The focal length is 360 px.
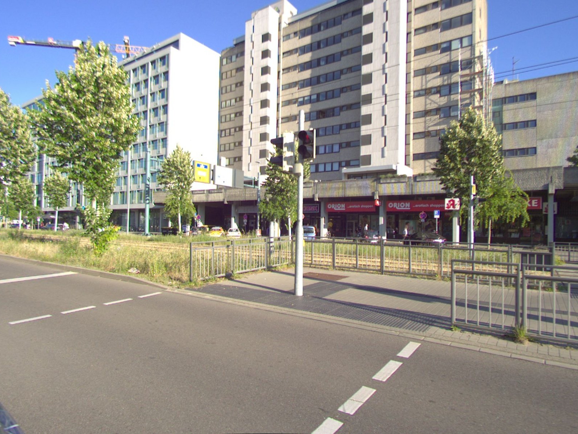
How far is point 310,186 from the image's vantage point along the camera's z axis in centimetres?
4271

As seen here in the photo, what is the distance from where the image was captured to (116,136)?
12.1 m

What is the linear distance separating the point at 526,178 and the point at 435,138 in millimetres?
17765

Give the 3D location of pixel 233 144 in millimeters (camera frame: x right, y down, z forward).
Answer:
(-10576, -13347, 67268)

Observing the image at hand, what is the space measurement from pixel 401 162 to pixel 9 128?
42.8 m

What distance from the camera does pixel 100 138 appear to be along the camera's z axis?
38.0 feet

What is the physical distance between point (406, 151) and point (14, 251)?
4643cm

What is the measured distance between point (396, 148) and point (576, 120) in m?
21.5

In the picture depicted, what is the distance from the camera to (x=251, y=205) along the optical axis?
55.0 metres

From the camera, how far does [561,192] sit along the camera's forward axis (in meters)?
36.9

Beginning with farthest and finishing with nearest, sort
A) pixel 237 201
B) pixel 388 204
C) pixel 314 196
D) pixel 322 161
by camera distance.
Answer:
pixel 322 161 > pixel 237 201 > pixel 314 196 > pixel 388 204

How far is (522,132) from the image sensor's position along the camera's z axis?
4938cm

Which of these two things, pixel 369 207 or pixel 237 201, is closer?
pixel 369 207

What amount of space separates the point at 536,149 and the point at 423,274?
47829 millimetres

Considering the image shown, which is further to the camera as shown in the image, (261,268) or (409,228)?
(409,228)

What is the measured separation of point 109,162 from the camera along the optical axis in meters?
13.2

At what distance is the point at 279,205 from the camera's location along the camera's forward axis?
39.5 m

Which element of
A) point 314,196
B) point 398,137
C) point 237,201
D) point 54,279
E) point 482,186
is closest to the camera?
point 54,279

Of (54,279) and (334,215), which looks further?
(334,215)

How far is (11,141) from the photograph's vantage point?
58.6ft

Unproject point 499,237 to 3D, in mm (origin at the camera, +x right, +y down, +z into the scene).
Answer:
(21697, 2000, 38633)

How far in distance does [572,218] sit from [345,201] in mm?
25500

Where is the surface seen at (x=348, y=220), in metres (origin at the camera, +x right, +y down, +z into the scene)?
(7.98, 0.39, 49.41)
